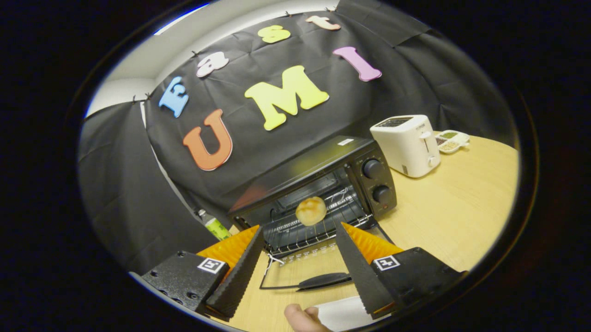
Which side of the image centre is crowded by the white pop-up toaster, left or right?
Answer: right
After turning this image 90 degrees to the left, is the white pop-up toaster in the bottom or top half?
Answer: top
